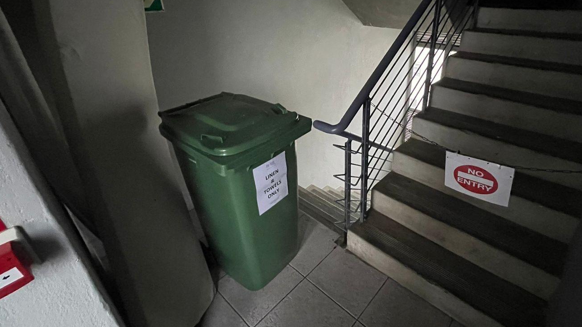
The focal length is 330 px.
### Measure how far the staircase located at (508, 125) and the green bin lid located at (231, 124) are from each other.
It's about 1.65 m.

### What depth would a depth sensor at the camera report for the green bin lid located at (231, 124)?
Roughly 1.52 m.

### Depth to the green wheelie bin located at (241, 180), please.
Its depth is about 1.48 m.

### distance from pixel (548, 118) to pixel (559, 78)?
0.29 m

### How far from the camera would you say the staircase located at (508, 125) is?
Its depth is about 2.07 m.

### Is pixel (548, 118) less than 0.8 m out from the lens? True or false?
False

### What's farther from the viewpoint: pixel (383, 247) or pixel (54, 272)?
Pixel (383, 247) is further away.

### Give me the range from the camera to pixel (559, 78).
It's about 2.02 m away.

